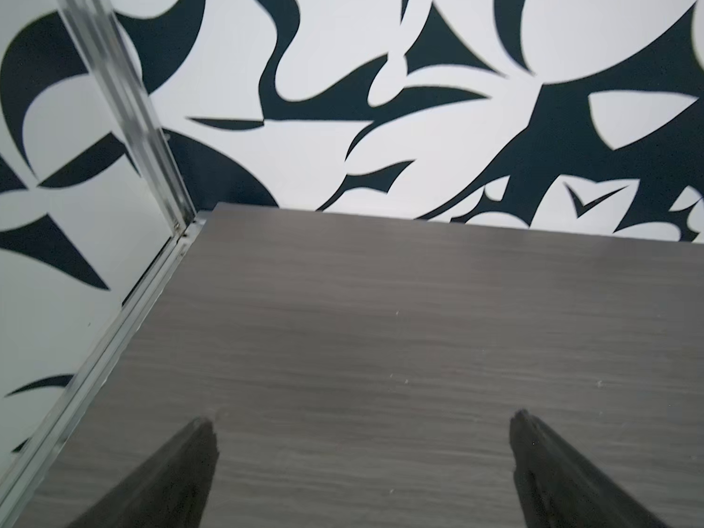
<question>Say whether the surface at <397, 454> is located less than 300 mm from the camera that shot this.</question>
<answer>yes</answer>
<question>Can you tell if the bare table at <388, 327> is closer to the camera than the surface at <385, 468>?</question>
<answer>no</answer>
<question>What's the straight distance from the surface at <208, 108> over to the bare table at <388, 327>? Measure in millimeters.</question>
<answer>about 327 mm</answer>
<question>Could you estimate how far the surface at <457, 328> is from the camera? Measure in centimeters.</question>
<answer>about 34.1 cm</answer>
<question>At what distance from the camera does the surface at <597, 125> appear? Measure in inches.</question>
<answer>about 15.1 in</answer>
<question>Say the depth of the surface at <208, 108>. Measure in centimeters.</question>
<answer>about 38.7 cm</answer>
